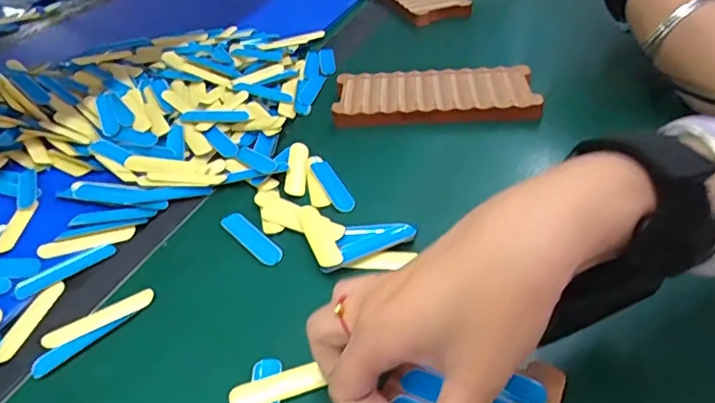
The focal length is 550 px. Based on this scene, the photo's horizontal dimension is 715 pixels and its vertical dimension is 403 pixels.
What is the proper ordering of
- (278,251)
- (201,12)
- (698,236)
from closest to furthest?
(698,236) → (278,251) → (201,12)

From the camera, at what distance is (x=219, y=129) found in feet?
1.56

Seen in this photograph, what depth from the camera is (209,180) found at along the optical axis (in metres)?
0.42

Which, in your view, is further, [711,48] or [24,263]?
[711,48]

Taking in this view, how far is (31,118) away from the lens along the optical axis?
1.649 feet

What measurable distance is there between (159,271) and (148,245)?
3.9cm

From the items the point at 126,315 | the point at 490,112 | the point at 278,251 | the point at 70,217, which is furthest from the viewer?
the point at 490,112

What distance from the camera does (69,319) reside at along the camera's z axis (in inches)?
12.77

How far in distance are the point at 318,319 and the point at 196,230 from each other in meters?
0.16

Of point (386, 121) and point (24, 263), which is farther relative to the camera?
point (386, 121)

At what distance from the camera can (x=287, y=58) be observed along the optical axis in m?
0.57

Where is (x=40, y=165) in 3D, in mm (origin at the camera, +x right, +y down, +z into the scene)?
(-265, -30, 462)

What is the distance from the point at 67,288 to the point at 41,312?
0.86 inches

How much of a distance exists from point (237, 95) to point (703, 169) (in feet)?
1.32

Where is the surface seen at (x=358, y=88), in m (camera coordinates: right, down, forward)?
(0.001, -0.102, 0.500)

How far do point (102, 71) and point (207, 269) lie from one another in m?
0.32

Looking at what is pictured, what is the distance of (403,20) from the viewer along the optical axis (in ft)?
2.18

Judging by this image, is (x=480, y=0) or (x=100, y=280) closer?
(x=100, y=280)

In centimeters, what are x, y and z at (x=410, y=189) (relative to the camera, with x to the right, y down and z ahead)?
(4.9, -1.1, 50.7)

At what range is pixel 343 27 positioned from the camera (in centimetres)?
64.7

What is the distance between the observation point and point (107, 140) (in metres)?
0.47

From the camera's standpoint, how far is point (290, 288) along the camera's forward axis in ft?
1.11

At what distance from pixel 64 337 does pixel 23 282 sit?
0.07m
